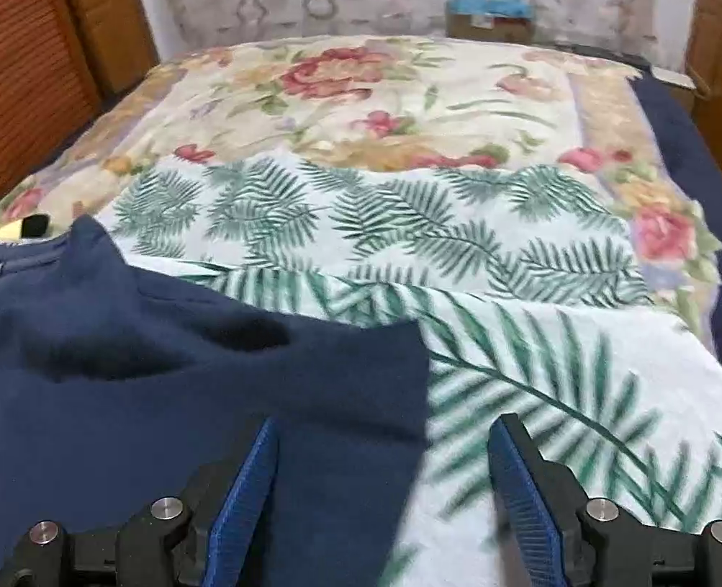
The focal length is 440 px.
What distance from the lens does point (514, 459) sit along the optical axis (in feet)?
0.305

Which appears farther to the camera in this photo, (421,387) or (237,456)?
(421,387)

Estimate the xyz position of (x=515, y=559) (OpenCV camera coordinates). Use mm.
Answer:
(41, 71, 99)

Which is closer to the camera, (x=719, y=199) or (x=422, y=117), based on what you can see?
(x=719, y=199)

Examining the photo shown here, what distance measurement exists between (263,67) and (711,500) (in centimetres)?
121.4

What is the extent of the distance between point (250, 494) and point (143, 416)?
0.217 ft

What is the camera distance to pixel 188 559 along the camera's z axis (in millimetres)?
64

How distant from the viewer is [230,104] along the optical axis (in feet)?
3.020

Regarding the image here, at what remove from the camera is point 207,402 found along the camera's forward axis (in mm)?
132

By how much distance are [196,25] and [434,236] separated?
1946mm

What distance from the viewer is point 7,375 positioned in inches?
6.08

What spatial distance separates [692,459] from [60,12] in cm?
144.7

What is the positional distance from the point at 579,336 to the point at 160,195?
0.697 m

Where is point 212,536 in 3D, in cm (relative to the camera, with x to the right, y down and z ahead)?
(-2.8, 4.4, 6.9)

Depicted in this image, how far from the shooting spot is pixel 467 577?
0.098 metres

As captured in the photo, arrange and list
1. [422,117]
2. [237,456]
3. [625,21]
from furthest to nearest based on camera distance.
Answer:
[625,21] → [422,117] → [237,456]

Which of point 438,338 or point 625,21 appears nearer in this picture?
point 438,338

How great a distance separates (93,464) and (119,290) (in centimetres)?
6.9

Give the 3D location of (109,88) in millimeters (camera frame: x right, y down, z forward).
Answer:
(-767, -621, 1086)

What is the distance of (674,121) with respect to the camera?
73.9cm

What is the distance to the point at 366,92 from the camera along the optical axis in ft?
2.856

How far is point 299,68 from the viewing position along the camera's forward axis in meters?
1.006

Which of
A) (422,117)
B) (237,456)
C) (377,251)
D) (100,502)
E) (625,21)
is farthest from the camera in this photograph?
(625,21)
